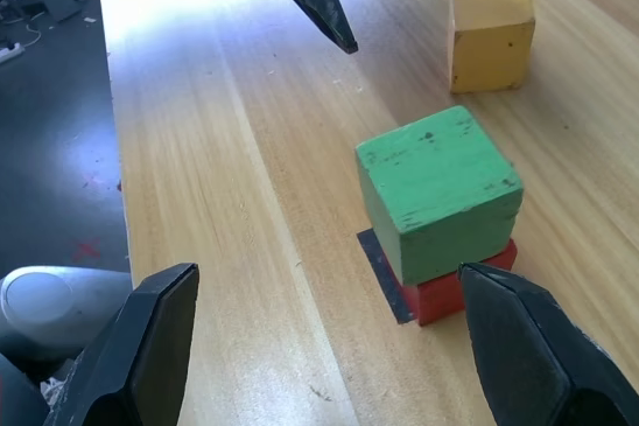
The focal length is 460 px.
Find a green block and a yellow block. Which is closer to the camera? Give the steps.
Green block: pixel (441, 189), depth ≈ 14.7 cm
Yellow block: pixel (492, 20), depth ≈ 23.9 cm
Depths: 14.7 < 23.9
Closer: green block
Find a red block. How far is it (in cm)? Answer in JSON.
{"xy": [433, 300], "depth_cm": 18.8}
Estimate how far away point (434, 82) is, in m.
0.284
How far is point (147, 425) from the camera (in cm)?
8.7
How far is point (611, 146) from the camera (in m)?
0.230
